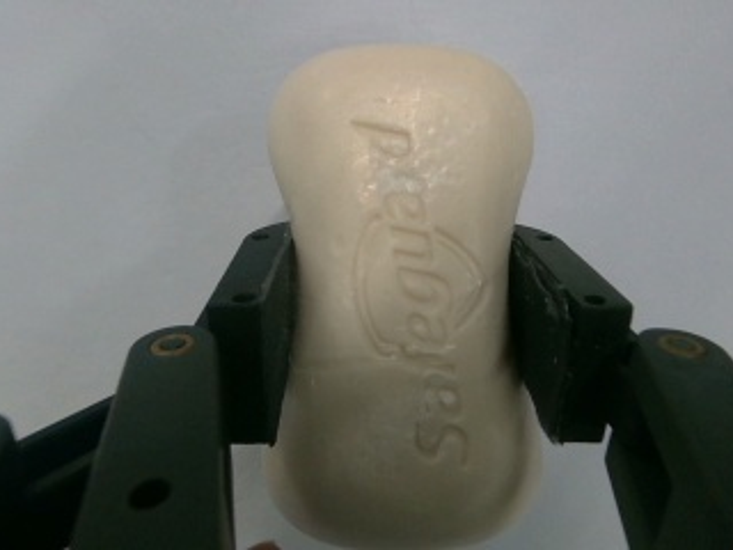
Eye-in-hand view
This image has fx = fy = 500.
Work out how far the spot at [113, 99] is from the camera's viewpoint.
It's roughly 132 mm from the lens.
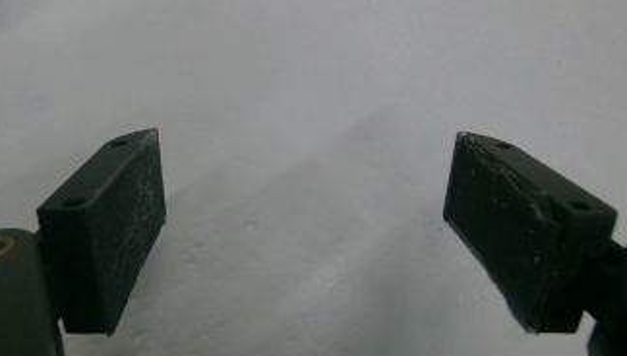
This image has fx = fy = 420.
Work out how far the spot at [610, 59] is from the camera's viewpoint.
It's roughly 168 mm from the lens.
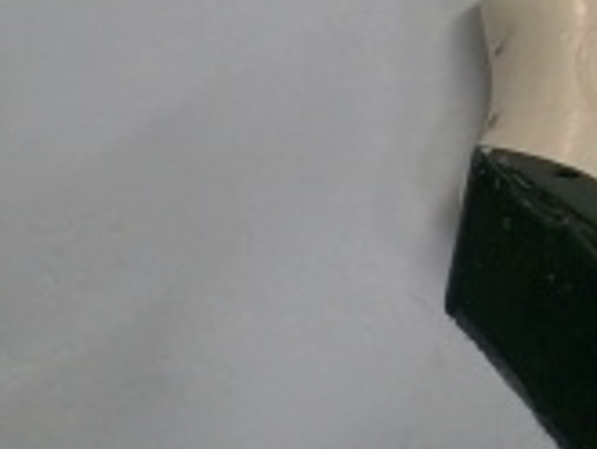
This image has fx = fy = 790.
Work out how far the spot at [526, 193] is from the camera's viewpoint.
It's roughly 101 mm from the lens.
